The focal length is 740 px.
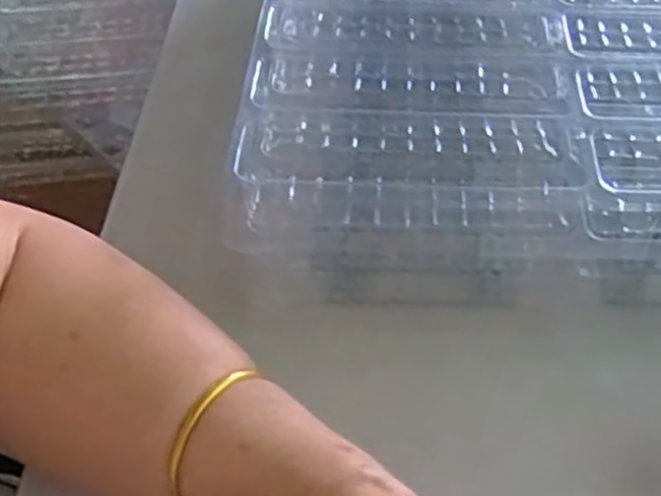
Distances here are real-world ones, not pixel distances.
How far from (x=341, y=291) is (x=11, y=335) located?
15.3 centimetres

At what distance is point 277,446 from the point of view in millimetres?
286

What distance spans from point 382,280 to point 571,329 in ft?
0.344

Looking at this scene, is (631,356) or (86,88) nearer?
(631,356)

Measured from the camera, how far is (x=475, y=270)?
374 millimetres

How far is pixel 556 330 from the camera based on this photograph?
38.2cm

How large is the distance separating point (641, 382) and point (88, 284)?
0.271 m

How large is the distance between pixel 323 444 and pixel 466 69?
245mm

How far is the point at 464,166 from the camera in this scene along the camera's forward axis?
0.388 m

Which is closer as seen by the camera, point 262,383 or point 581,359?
point 262,383

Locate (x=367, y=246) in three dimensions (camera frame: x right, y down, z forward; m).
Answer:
(0.019, 0.000, 0.364)

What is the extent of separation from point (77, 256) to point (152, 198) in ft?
0.360

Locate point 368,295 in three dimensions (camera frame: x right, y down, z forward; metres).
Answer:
(0.022, 0.026, 0.399)

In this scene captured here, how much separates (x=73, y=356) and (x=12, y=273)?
50 millimetres

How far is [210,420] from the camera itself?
29.8cm

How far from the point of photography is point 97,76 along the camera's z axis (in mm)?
676

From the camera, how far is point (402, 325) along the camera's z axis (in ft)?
1.311

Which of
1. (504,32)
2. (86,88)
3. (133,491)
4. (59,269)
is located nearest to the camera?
(133,491)

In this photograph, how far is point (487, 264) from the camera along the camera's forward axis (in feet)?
1.211

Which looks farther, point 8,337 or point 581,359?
point 581,359

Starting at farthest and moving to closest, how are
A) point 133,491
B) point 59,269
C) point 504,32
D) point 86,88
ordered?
point 86,88 > point 504,32 > point 59,269 > point 133,491

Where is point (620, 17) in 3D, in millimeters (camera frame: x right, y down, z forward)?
(184, -146, 450)

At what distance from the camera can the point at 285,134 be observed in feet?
1.330
